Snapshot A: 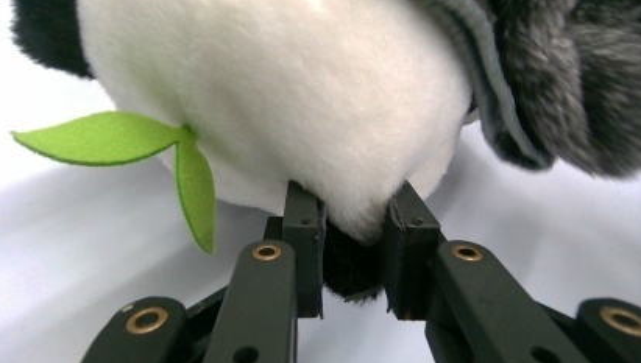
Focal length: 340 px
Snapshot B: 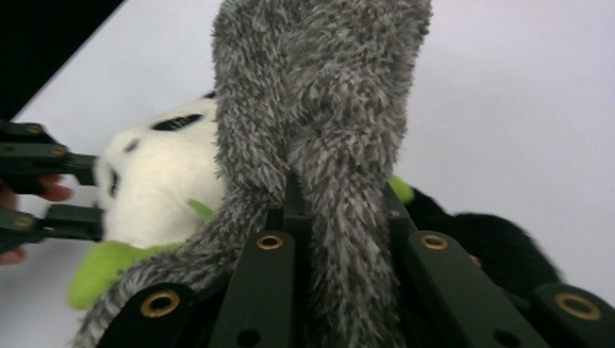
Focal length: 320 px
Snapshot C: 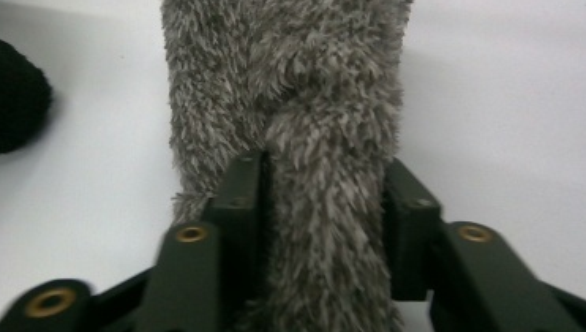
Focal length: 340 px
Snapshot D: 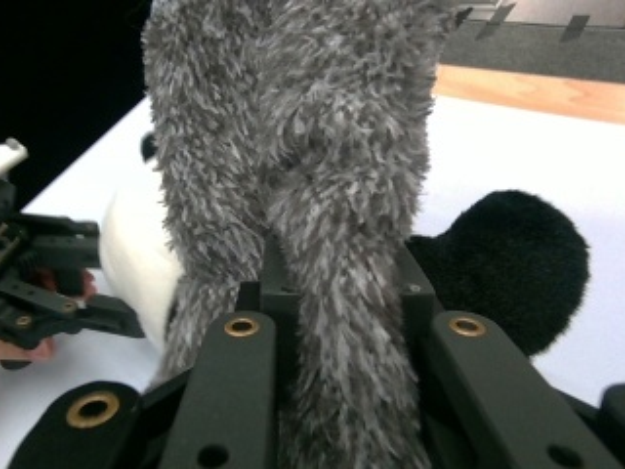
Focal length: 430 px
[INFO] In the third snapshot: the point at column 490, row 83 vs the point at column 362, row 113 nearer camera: The point at column 362, row 113
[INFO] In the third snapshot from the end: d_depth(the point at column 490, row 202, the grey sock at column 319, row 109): 11.1 cm
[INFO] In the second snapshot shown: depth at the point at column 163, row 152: 14.3 cm
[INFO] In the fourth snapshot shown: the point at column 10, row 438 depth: 29.4 cm
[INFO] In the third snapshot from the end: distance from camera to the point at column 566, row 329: 5.1 cm
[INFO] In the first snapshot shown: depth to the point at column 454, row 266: 6.6 cm
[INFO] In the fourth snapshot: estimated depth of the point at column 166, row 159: 9.9 cm
